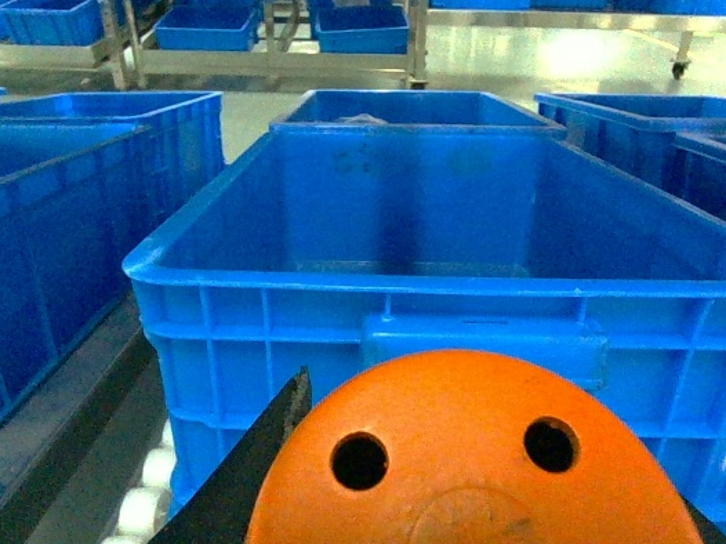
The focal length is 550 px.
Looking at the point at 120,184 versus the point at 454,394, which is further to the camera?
the point at 120,184

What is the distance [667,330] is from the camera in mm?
247

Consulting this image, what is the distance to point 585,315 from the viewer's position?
0.784 feet

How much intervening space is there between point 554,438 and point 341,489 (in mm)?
27

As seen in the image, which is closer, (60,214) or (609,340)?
(609,340)

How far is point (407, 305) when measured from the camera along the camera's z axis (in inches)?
9.39

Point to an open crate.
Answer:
(458, 240)

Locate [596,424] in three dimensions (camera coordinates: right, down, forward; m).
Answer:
(0.029, 0.019, 0.068)

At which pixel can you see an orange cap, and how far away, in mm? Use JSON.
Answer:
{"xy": [472, 478], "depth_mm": 65}

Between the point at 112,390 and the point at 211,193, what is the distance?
0.179 meters

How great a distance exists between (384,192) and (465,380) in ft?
1.902

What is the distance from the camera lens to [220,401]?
25.8 centimetres

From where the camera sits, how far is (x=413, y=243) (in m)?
0.661

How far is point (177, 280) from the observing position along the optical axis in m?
0.231

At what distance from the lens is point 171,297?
24.3 cm

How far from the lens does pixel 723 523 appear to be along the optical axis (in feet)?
0.964

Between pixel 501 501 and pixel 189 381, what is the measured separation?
223mm

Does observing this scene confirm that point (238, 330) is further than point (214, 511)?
Yes

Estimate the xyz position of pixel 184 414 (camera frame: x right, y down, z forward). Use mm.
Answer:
(-87, 70, 269)
